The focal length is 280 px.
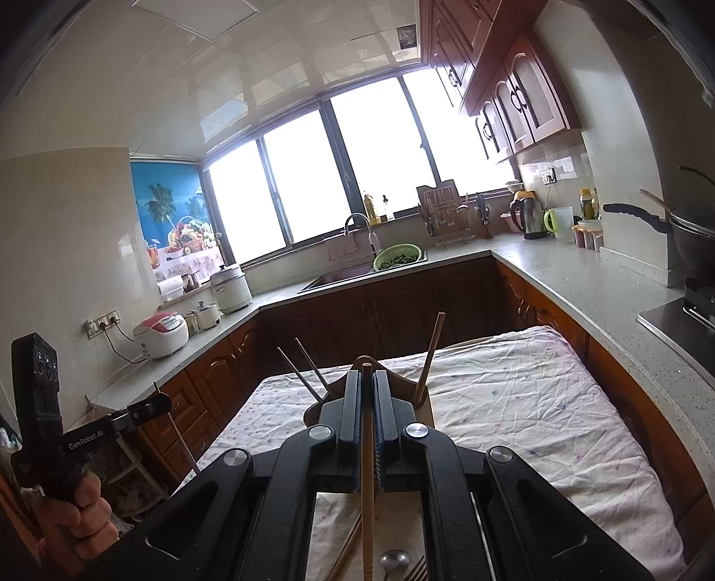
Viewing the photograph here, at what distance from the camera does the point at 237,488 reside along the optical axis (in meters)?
0.05

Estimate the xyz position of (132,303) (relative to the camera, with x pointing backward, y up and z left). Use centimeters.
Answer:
(-125.4, 2.3, 142.1)

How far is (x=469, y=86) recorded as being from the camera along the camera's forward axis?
1012mm

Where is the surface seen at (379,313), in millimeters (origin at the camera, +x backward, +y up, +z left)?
(-1537, -34, -89)

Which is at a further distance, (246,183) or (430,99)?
(246,183)

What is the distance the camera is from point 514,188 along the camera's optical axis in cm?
165.6

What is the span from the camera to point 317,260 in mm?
2098

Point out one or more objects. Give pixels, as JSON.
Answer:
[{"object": "fork", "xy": [418, 570]}, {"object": "wooden chopstick", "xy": [368, 492]}, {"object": "spoon", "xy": [394, 561]}]

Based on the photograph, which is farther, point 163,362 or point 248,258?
point 248,258

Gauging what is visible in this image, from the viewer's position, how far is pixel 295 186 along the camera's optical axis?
2.15 meters

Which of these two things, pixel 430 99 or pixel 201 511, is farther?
pixel 430 99

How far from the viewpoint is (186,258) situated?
6.269 feet

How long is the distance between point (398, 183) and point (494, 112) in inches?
38.46

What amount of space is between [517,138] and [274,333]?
1.82 metres

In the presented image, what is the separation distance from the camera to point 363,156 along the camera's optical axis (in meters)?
1.96

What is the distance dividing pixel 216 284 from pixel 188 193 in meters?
1.07

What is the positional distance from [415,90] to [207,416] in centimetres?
260.9

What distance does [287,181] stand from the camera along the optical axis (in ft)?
7.04
